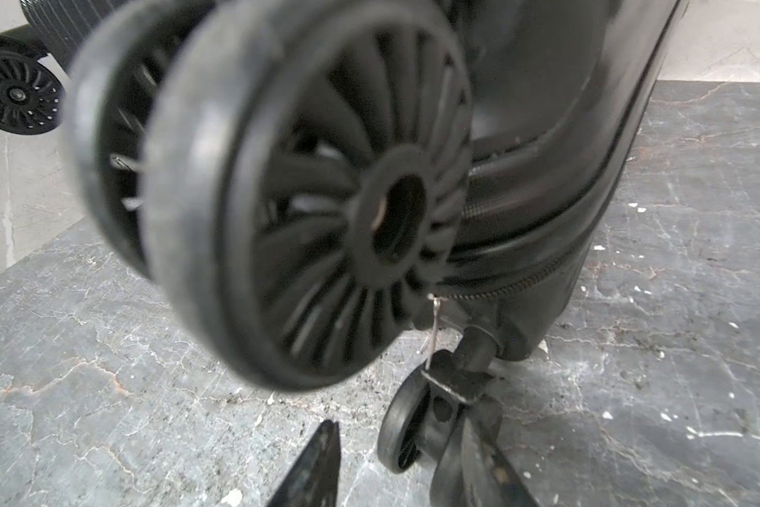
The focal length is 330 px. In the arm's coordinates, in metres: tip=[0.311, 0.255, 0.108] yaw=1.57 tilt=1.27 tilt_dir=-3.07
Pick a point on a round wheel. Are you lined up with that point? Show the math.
Round wheel: at (23, 86)
Going straight down, the gripper lands at: (435, 482)
Gap right in the picture ≈ -0.253 m
Gap up in the picture ≈ 0.193 m
Picture right, in the arm's axes = (cos(yaw), sin(yaw)) = (cos(1.57), sin(1.57)) = (0.001, 1.000)
Picture up, in the arm's axes = (-sin(yaw), cos(yaw)) = (-1.000, 0.001)
Move = gap right * picture right + gap up * picture up = -0.253 * (0.001, 1.000) + 0.193 * (-1.000, 0.001) = (-0.193, -0.253) m
Goal = tip + move = (0.311, 0.255) + (-0.193, -0.253) = (0.118, 0.002) m
Distance to move = sqrt((-0.193)^2 + (-0.253)^2) = 0.318 m
Lined up (within 0.02 m)? 0.318 >= 0.02, so no
